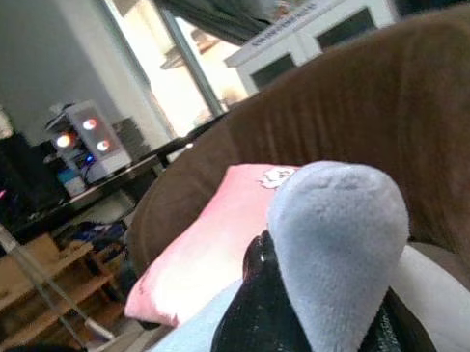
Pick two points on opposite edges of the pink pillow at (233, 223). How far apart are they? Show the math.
Actual span ≈ 35.3 cm
Endpoints: (155, 321), (279, 166)
Apparent span = √((279 − 155)² + (321 − 166)²) = 198 px
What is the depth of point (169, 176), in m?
0.90
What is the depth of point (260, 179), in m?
0.72
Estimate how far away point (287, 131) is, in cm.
82.7
